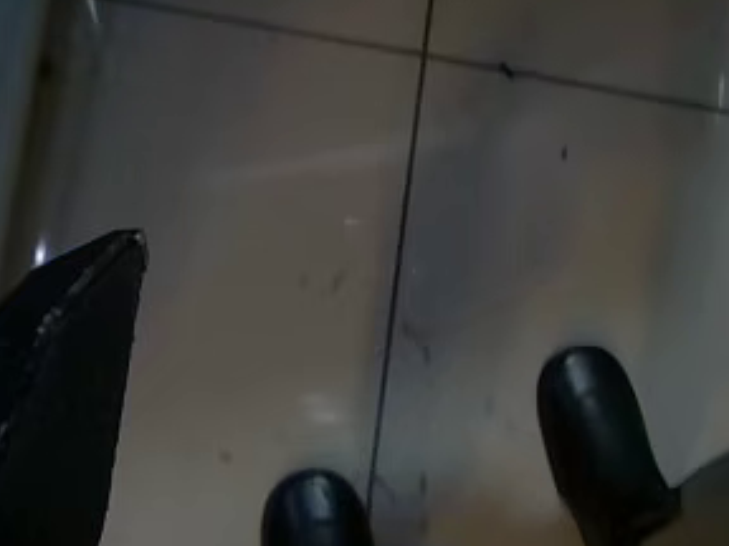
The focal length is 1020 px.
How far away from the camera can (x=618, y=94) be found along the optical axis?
716 millimetres

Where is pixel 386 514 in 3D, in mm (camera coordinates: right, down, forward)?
(14, 156, 688)

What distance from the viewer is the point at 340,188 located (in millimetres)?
680

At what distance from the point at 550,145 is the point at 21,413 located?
0.655 metres

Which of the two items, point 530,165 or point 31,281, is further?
point 530,165

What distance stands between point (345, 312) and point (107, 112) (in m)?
0.202

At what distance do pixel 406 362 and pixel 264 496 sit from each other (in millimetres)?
125

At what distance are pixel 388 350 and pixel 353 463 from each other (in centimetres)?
7.7

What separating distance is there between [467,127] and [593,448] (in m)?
0.227

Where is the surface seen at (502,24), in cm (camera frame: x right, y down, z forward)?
(9.8, -17.6, 70.2)

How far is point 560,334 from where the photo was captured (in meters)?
0.709

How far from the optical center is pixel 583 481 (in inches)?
26.27

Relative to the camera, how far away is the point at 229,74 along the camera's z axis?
2.182 feet

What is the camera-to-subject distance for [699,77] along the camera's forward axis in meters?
0.727

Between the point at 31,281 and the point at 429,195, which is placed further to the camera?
the point at 429,195

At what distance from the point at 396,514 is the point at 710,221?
0.301 m

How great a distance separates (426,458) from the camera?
2.273 feet

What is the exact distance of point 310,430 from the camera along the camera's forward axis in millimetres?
679

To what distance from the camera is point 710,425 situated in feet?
2.386

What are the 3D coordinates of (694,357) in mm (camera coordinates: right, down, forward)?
(233, 59, 726)
